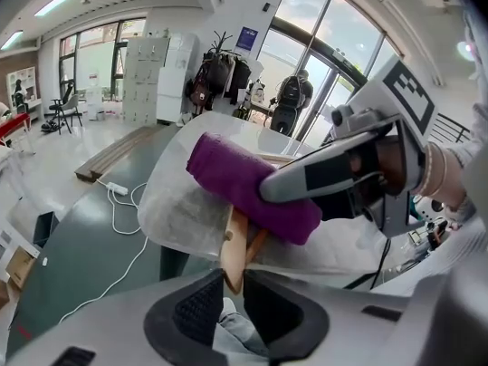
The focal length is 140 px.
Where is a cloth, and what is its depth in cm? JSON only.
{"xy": [252, 197], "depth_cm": 12.5}
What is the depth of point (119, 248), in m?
0.677
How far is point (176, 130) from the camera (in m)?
2.132
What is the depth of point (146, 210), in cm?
13.2
